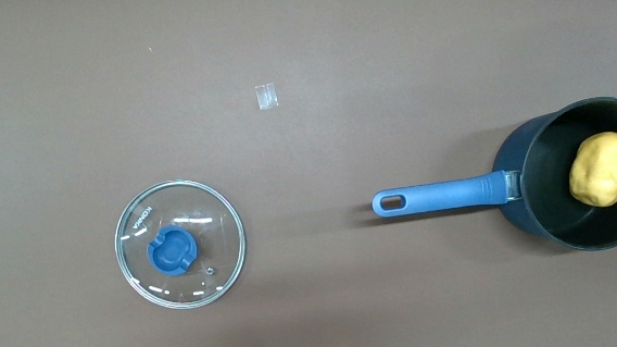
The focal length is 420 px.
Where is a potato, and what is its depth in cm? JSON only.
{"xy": [595, 168], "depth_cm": 49.1}
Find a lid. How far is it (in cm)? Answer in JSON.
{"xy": [181, 245], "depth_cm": 51.5}
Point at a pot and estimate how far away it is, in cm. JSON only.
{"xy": [563, 181], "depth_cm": 53.7}
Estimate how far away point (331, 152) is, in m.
0.546
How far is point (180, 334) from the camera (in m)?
0.575
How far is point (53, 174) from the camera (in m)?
0.551
